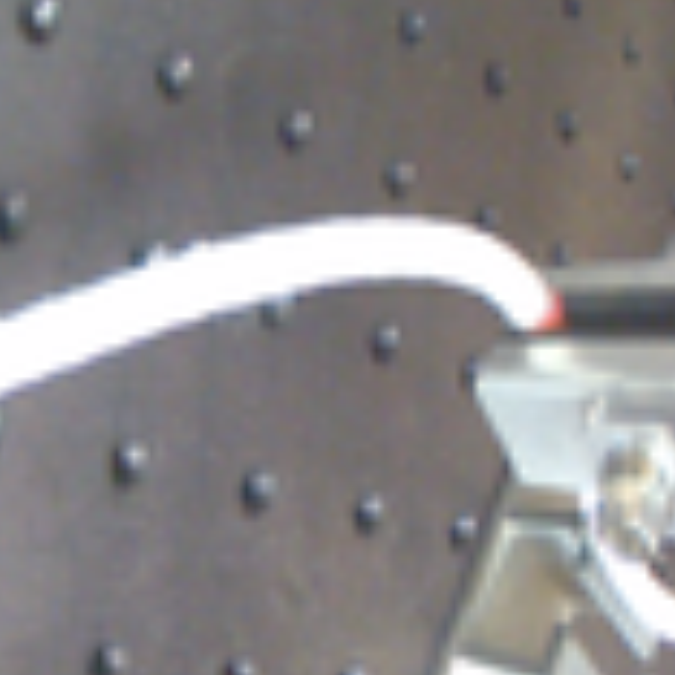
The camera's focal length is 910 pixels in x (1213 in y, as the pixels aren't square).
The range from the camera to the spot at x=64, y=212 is 5.4 inches.
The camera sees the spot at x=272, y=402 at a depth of 6.2 inches.
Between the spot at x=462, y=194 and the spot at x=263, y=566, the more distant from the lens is the spot at x=462, y=194.
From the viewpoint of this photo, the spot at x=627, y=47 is 9.0 inches away.
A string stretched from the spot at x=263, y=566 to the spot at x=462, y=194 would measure 2.9 inches.
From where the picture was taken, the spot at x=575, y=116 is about 8.3 inches away.
